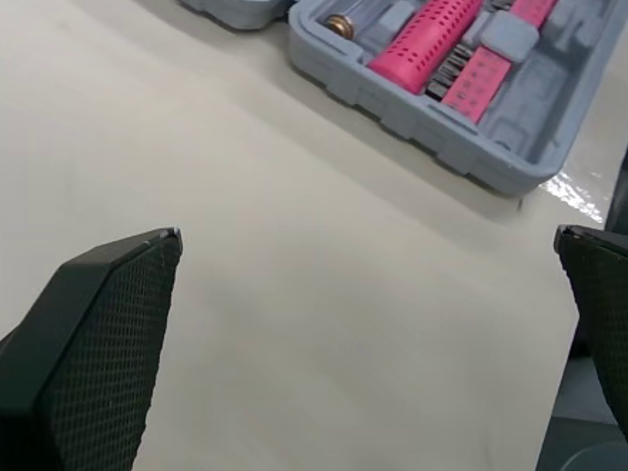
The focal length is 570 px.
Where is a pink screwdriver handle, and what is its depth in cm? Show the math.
Location: (437, 27)
Edges: (416, 12), (453, 46)
Apparent span = sqrt((453 - 416)^2 + (46 - 12)^2) = 50 px
Real span ≈ 2.2 cm
Depth = focal length * real span / apparent span = 570 * 2.2 / 50 = 25.1 cm
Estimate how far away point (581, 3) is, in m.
0.297
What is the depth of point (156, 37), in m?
0.227
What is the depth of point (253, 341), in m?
0.169
